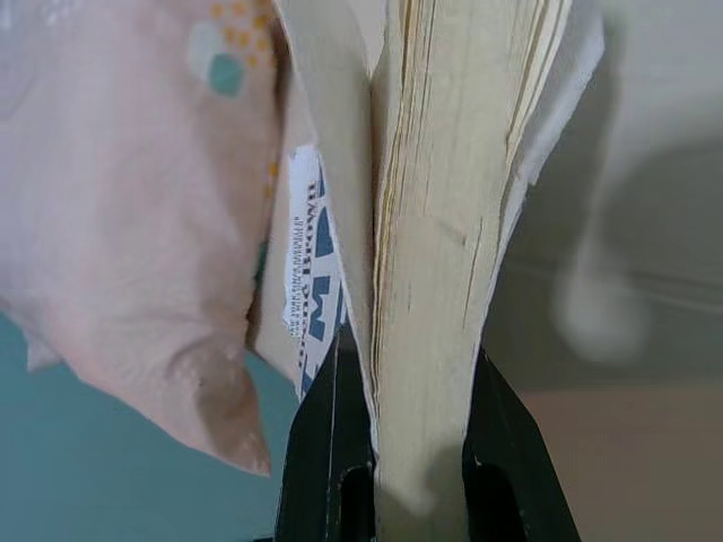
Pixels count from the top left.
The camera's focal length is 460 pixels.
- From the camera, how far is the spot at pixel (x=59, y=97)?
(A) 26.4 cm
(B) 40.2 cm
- A
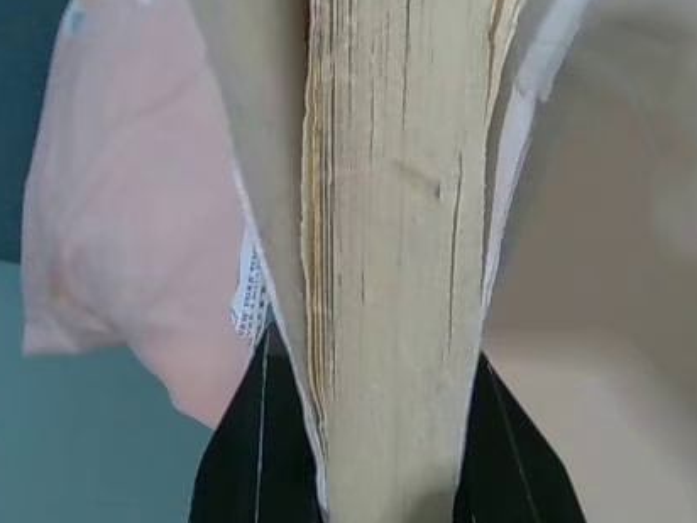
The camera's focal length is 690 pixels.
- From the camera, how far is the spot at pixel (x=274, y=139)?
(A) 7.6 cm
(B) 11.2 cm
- A
